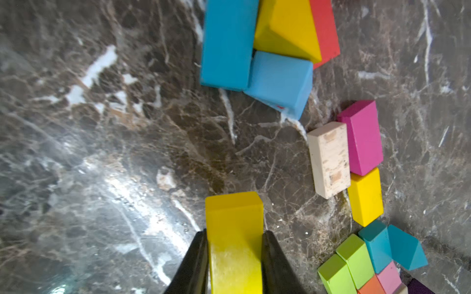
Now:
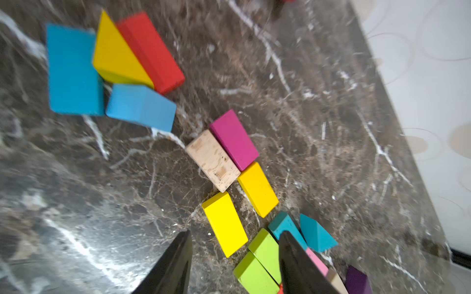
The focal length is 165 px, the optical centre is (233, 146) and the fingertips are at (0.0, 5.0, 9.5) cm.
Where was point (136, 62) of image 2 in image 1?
[312, 28]
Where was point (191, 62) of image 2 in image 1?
[338, 30]
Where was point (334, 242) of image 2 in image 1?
[425, 261]
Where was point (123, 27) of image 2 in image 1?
out of view
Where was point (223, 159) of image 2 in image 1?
[343, 163]
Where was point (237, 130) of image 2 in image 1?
[371, 128]
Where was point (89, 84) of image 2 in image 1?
[244, 51]
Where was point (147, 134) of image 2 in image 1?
[275, 120]
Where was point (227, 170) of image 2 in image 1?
[341, 177]
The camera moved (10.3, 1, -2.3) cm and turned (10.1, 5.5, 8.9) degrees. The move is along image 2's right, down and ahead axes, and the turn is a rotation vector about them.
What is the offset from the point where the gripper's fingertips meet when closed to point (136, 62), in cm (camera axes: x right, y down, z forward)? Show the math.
Same point in image 1: (312, 28)
Lens distortion: small
With the camera's turn undone = (312, 28) rotated by (-10.1, -5.5, -8.9) degrees = (272, 62)
Disparity in x = 272 − 136 = 136 px
Pixels from centre = 272 − 233 = 39 px
Depth = (focal length × move right − pixels from centre × move ahead) / disparity = (165 × 10.3 − 39 × (-2.3)) / 136 = (1699.5 − (-89.7)) / 136 = 1789.2 / 136 = 13.2 cm
Right of the camera ≈ -7.8 cm
Down from the camera ≈ -6.4 cm
Offset = (right, down, depth) − fingertips = (-7.8, -6.4, 13.2) − (0.0, 5.0, 9.5) = (-7.8, -11.4, 3.7) cm
Is that point where the fingertips would close? no
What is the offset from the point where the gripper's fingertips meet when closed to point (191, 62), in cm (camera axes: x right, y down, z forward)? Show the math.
Same point in image 1: (338, 30)
Lens distortion: small
With the camera's turn undone = (338, 30) rotated by (-10.1, -5.5, -8.9) degrees = (294, 62)
Disparity in x = 294 − 191 = 103 px
Pixels from centre = 294 − 233 = 61 px
Depth = (focal length × move right − pixels from centre × move ahead) / disparity = (165 × 10.3 − 61 × (-2.3)) / 103 = (1699.5 − (-140.3)) / 103 = 1839.8 / 103 = 17.9 cm
Right of the camera ≈ -4.6 cm
Down from the camera ≈ -8.6 cm
Offset = (right, down, depth) − fingertips = (-4.6, -8.6, 17.9) − (0.0, 5.0, 9.5) = (-4.6, -13.6, 8.4) cm
Is that point where the fingertips would close? no
